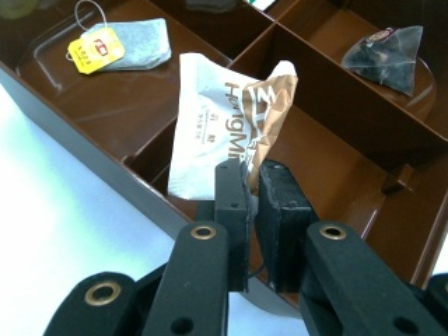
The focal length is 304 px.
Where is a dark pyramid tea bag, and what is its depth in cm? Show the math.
Pixel: (388, 56)
Edges: (348, 50), (415, 60)
Span in pixels = √((415 - 348)² + (60 - 50)²) = 68 px
Real span ≈ 4.8 cm
Distance = focal length · real span / span in pixels = 304 · 4.8 / 68 = 21.5 cm
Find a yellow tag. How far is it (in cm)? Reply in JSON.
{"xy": [94, 52], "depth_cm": 19.6}
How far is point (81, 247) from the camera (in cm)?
16.1
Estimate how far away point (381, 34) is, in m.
0.217
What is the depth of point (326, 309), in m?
0.068
